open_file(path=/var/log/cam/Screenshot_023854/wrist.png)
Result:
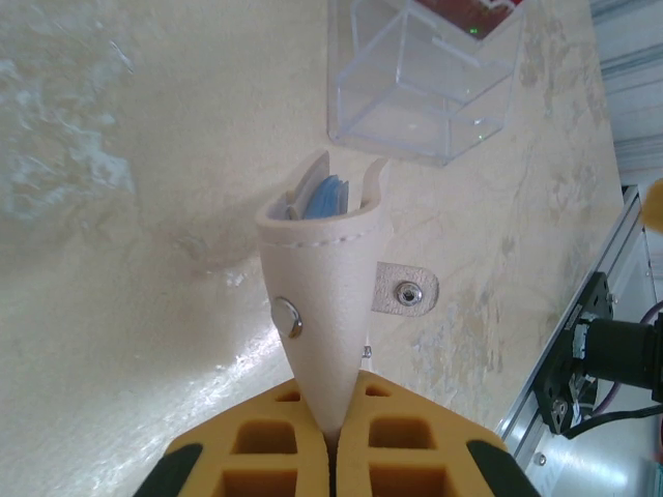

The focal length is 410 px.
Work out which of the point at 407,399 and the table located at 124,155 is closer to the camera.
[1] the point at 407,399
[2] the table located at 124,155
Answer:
1
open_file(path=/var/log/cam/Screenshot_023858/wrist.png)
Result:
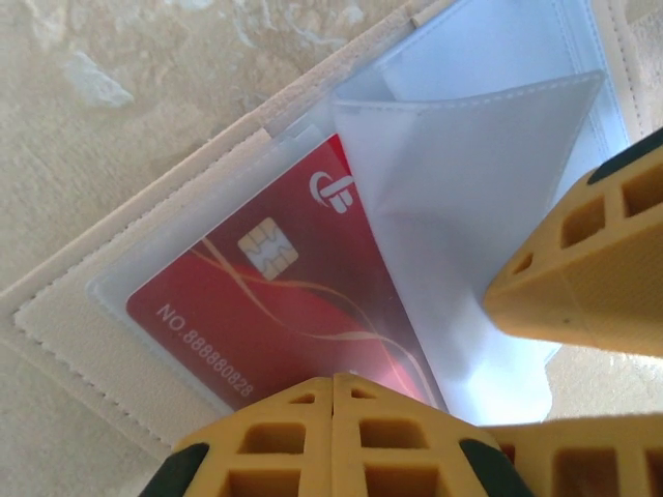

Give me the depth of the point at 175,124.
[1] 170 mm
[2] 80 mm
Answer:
2
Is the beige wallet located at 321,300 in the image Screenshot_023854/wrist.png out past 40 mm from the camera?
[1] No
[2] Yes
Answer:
2
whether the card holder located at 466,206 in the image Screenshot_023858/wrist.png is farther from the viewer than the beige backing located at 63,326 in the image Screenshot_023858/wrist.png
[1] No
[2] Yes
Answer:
2
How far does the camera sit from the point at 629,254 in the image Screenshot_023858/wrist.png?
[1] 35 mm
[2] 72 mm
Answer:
2
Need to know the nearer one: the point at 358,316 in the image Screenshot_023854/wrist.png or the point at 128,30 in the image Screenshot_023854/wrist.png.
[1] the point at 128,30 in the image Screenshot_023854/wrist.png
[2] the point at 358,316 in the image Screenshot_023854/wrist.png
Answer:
2
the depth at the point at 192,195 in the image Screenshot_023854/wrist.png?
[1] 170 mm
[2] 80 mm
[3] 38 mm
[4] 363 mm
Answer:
1
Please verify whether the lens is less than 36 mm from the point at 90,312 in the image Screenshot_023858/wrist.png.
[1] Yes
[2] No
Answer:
2
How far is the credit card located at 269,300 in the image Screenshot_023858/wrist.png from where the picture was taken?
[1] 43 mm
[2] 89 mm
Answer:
2
